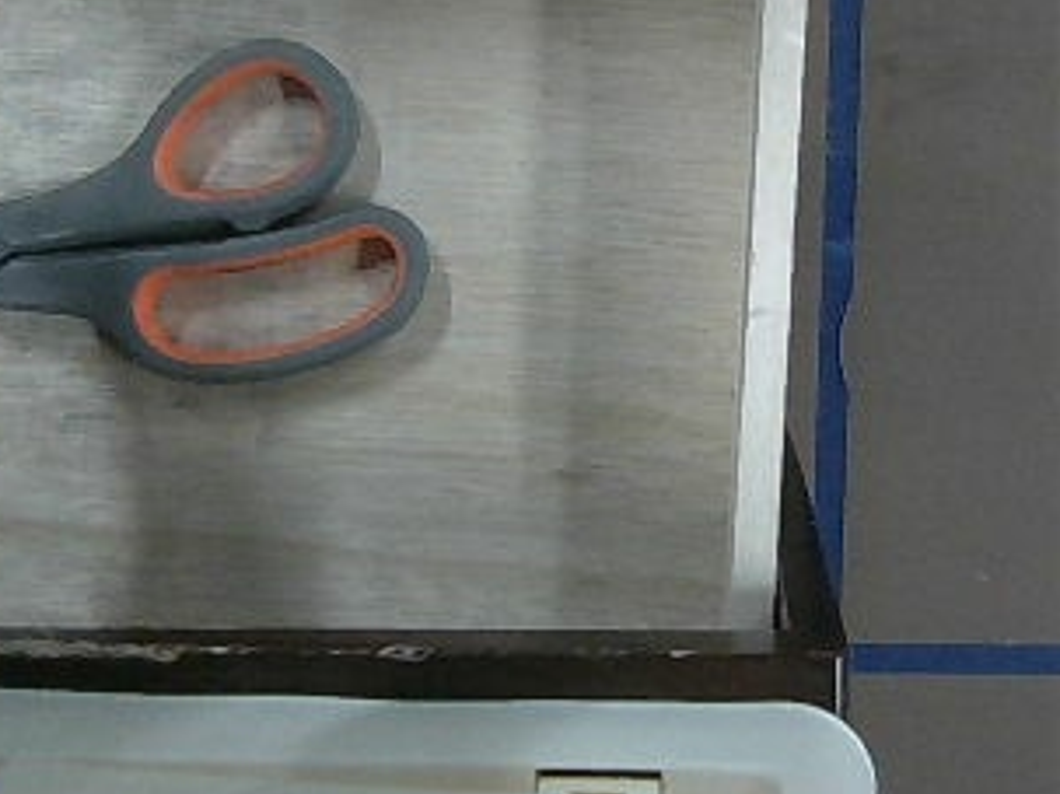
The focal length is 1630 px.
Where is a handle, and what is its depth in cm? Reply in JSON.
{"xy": [246, 309], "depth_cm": 38.8}
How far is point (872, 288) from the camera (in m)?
0.51
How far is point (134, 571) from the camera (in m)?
0.39
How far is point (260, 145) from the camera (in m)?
0.39
